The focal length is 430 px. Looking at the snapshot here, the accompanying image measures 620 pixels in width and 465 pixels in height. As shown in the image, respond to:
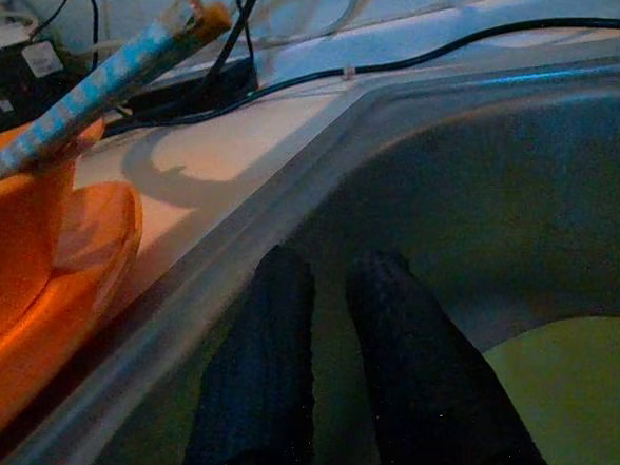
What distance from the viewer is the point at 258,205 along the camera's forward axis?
209 millimetres

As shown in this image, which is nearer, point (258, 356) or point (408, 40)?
point (258, 356)

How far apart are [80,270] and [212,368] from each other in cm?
15.4

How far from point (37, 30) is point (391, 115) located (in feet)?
1.631

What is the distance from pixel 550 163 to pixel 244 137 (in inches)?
8.01

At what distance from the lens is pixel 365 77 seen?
0.351 metres

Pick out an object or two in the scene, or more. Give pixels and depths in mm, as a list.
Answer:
- green plate (578, 394): 245 mm

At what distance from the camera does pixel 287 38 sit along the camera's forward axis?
15.72 inches

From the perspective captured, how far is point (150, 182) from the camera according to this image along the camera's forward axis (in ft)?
0.935

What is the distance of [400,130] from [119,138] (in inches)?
11.66

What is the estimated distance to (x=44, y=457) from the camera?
10.9 cm

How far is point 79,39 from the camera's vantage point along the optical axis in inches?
20.61

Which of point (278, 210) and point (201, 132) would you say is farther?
point (201, 132)

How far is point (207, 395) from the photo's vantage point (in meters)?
0.064

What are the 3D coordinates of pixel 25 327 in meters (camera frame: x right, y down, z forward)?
(-0.111, 0.037, 0.162)

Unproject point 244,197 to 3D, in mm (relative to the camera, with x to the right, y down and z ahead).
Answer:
(-35, -18, 222)

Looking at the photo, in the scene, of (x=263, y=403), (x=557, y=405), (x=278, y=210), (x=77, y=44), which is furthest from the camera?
(x=77, y=44)

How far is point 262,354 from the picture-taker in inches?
2.59
